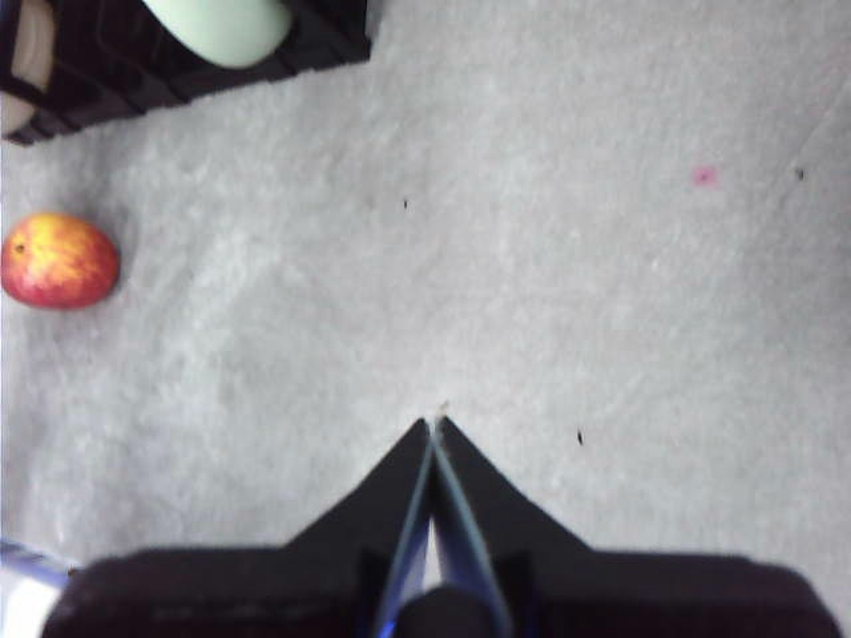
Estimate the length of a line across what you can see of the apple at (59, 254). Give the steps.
Physical size ~ 7.0 cm
Edges: (59, 213), (59, 310)
Size in the image = 310 - 213 = 97 px
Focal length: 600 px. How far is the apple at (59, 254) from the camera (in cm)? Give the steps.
Depth = focal length * physical size / size in the image = 600 * 7.0 / 97 = 43.3 cm
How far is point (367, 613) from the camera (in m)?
0.062
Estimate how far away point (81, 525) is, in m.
0.450
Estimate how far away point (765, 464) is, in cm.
24.5
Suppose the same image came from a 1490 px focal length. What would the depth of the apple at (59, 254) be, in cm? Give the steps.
Depth = focal length * physical size / size in the image = 1490 * 7.0 / 97 = 107.5 cm
